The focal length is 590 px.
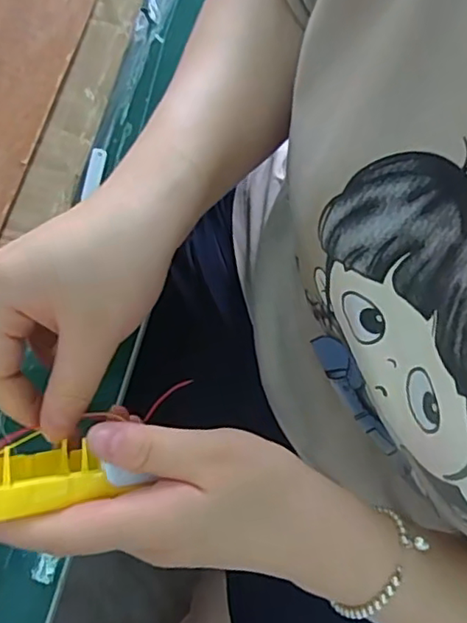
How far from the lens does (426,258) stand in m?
0.236

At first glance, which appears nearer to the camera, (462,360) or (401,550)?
(462,360)

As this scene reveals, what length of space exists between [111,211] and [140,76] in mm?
195

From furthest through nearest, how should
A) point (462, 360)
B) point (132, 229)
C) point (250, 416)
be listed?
point (250, 416) > point (132, 229) > point (462, 360)

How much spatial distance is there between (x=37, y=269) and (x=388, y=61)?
161 millimetres

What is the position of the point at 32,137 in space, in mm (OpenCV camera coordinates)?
(-133, -115, 379)

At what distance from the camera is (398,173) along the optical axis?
0.765 ft

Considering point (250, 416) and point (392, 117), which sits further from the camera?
point (250, 416)

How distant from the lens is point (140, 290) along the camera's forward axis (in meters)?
0.264

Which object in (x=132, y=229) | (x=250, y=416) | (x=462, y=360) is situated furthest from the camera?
(x=250, y=416)

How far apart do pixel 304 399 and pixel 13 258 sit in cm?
23.4

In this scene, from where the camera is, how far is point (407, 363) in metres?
0.256

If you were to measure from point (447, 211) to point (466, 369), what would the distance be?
2.30 inches

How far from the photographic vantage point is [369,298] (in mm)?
264

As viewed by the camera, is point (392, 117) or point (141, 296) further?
point (141, 296)

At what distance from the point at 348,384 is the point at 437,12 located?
20.1 cm

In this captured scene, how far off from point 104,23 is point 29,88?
75 millimetres

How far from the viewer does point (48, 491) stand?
244 mm

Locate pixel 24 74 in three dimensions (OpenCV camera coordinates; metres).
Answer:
(-0.142, -0.160, 0.388)

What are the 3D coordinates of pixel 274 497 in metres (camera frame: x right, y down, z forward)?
(0.018, 0.083, 0.264)

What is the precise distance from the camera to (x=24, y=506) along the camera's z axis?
0.239 meters

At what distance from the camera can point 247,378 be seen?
0.475 m

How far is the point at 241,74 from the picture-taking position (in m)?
0.317
